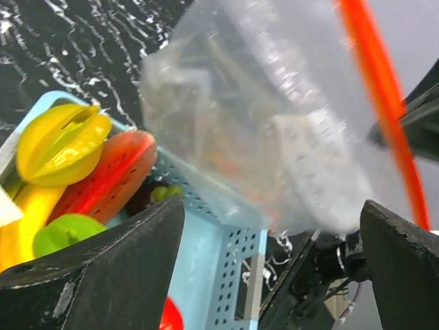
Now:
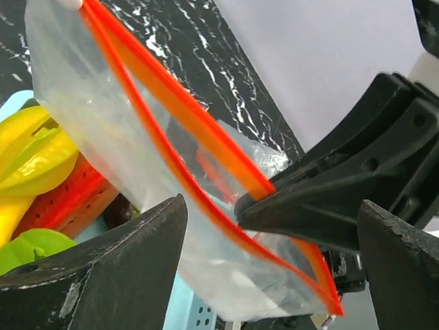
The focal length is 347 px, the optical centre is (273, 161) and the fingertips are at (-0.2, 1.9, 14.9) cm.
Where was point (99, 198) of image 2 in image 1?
[123, 188]
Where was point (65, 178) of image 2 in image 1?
[93, 169]
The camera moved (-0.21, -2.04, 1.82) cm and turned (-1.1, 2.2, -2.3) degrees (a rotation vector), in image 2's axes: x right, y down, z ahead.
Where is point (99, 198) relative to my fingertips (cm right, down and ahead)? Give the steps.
In image 1: (123, 188)
Lens distortion: small
With the camera's turn undone = (123, 188) rotated by (1.1, -2.2, 2.3) degrees = (106, 175)
Disparity in y = 175 − 198 = -23 px
Pixels from centre = 175 − 161 = 14 px
Depth = (focal length × move down − pixels from centre × move ahead) ÷ disparity = (347 × (-2.04) − 14 × 1.82) ÷ (-23) = (-707.88 − 25.48) ÷ (-23) = -733.36 ÷ (-23) = 31.9 cm
Right of the camera = (x − centre x) × depth ÷ focal length = (99 − 273) × 31.9 ÷ 347 = -16.0 cm
Down from the camera = (y − centre y) × depth ÷ focal length = (198 − 161) × 31.9 ÷ 347 = 3.4 cm
Offset = (right, down, depth) − fingertips = (-16.0, 3.4, 31.9) − (-0.2, 1.9, 14.9) = (-15.8, 1.5, 17.0) cm
Between the fingers? no
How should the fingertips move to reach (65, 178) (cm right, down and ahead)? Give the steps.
In image 1: (93, 169)
Lens distortion: small
With the camera's turn undone = (93, 169) rotated by (1.1, -2.2, 2.3) degrees = (76, 155)
Disparity in y = 155 − 178 = -23 px
Pixels from centre = 155 − 161 = -6 px
Depth = (focal length × move down − pixels from centre × move ahead) ÷ disparity = (347 × (-2.04) − (-6) × 1.82) ÷ (-23) = (-707.88 − (-10.92)) ÷ (-23) = -696.96 ÷ (-23) = 30.3 cm
Right of the camera = (x − centre x) × depth ÷ focal length = (65 − 273) × 30.3 ÷ 347 = -18.2 cm
Down from the camera = (y − centre y) × depth ÷ focal length = (178 − 161) × 30.3 ÷ 347 = 1.5 cm
Offset = (right, down, depth) − fingertips = (-18.2, 1.5, 30.3) − (-0.2, 1.9, 14.9) = (-18.0, -0.4, 15.4) cm
Between the fingers? no
